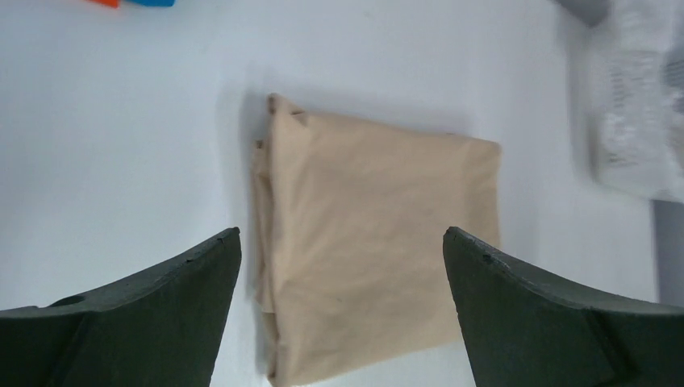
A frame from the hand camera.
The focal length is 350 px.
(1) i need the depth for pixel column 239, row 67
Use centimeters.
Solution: 29.4 cm
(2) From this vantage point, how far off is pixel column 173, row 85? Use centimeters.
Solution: 26.7 cm
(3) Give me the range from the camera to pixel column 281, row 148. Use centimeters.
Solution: 27.3 cm
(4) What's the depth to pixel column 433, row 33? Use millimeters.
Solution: 415 mm
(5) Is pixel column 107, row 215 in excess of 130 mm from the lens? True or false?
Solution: true
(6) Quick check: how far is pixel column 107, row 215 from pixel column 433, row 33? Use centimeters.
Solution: 38.4 cm
